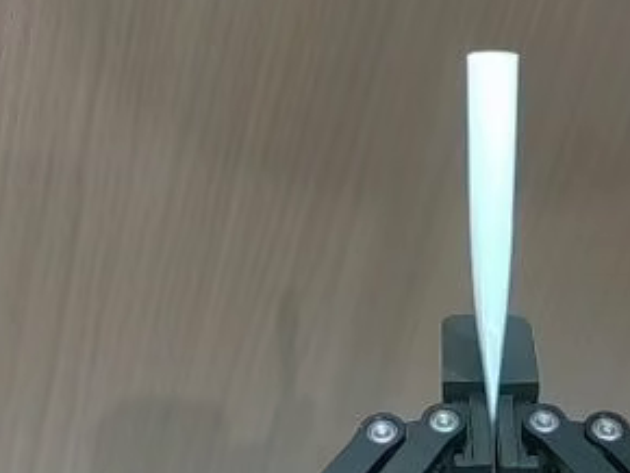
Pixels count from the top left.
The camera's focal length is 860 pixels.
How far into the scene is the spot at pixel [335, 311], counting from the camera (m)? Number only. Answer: 0.386
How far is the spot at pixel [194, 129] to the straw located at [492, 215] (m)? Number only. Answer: 0.167
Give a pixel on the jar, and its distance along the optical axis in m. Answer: No jar visible
